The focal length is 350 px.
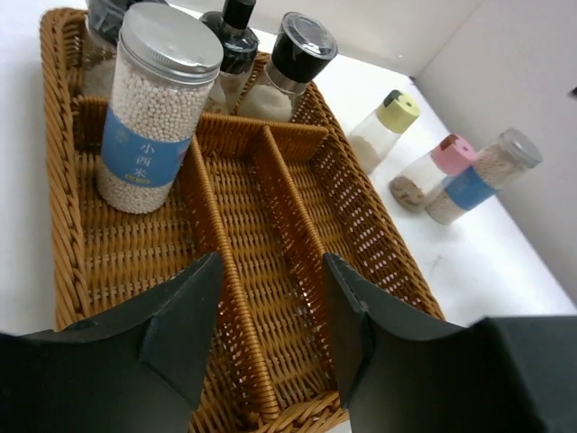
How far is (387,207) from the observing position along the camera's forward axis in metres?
0.485

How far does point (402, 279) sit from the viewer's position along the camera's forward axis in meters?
0.340

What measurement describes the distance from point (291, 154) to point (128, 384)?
1.210 feet

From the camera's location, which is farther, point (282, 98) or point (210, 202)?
point (282, 98)

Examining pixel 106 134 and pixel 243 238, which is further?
pixel 243 238

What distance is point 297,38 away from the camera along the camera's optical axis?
12.69 inches

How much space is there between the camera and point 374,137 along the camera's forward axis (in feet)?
1.513

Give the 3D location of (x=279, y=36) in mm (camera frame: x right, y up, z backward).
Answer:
(-3, 177, -334)

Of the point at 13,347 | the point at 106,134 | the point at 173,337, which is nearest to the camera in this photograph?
the point at 13,347

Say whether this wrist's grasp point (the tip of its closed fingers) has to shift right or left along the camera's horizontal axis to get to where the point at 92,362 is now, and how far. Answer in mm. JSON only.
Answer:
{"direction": "left", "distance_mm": 25}

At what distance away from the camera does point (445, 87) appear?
82.0 centimetres

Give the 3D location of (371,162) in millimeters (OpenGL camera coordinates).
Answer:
(125, 82, -487)

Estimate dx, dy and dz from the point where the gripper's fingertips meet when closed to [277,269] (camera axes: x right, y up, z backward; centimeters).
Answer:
(0.0, -2.8, -18.1)

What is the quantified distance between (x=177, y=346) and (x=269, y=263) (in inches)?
9.22

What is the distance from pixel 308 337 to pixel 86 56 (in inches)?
12.18

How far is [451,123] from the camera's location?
0.812 meters

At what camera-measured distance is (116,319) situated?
3.07 inches

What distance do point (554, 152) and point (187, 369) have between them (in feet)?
2.569

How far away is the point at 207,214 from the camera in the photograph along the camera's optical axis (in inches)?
10.80

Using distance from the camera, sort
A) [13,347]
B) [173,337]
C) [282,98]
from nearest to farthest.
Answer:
[13,347], [173,337], [282,98]

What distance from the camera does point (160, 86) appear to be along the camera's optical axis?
201 millimetres

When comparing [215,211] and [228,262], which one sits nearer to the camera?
[228,262]

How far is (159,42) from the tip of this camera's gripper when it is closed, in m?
0.137

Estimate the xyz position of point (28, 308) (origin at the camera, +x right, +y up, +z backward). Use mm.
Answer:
(-167, -57, -228)

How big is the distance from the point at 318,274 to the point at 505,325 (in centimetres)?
26.8

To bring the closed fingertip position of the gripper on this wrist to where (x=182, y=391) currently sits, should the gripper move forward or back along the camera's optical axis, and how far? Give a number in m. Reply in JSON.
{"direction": "back", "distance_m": 0.051}

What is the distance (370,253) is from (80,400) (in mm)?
339
